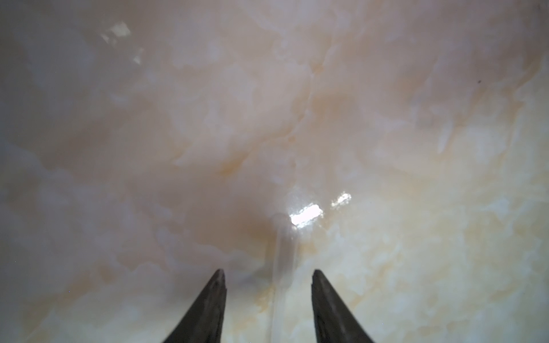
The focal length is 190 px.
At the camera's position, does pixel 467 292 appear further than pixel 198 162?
Yes

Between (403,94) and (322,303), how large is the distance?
10.6 cm

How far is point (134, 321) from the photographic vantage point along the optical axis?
3.98 inches

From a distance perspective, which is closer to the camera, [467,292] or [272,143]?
[272,143]

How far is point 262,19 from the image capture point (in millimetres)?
89

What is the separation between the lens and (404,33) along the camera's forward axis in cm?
9.9

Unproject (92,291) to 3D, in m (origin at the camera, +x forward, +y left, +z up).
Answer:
(0.096, 0.087, -0.056)

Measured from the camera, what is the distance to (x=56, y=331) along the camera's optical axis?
0.096 metres

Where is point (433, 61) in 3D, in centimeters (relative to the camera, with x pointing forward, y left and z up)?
(10.4, -9.0, 5.5)

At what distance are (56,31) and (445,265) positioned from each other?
23.7 centimetres

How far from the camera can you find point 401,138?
0.108 meters

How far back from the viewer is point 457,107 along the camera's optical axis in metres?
0.110

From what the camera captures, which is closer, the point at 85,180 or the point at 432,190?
the point at 85,180

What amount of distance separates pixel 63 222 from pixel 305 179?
11.8 centimetres

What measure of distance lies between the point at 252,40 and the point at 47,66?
0.087 metres

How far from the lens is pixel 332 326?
0.065 metres

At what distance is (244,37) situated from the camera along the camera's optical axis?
0.089 meters
